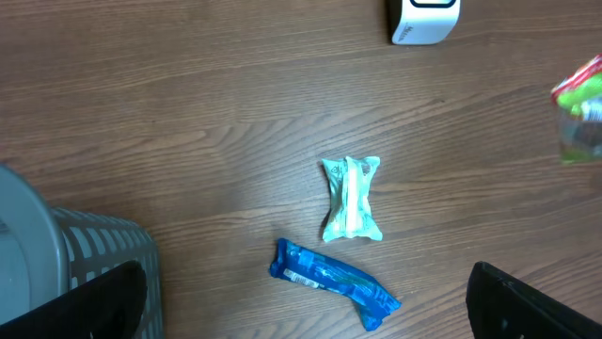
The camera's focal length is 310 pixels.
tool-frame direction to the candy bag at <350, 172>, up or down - down
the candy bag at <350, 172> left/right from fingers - 6.4 centimeters to the right
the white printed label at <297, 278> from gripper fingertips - 32.5 centimeters
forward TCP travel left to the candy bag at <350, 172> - 29.9 centimeters
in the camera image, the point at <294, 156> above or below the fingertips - above
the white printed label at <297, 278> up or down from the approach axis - down
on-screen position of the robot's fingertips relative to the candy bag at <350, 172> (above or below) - below
